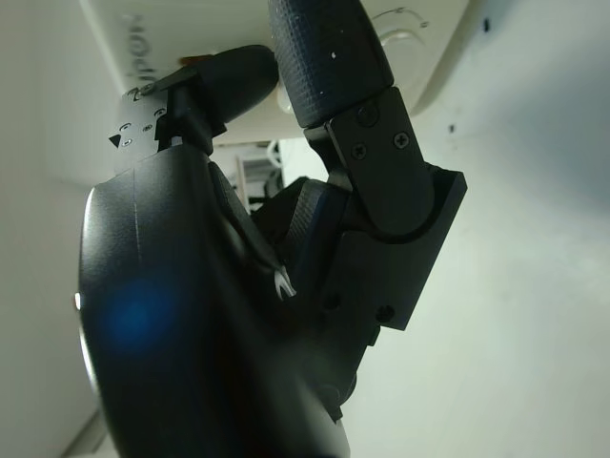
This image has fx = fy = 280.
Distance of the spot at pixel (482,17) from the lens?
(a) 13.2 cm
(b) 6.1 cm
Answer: a
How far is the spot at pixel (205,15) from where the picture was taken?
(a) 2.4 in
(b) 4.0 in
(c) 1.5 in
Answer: b
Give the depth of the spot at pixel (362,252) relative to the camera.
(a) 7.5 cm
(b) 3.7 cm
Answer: a
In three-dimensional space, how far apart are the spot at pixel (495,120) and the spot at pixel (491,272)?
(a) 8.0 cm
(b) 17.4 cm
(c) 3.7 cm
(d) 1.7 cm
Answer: a
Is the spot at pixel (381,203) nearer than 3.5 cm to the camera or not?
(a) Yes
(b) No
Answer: b
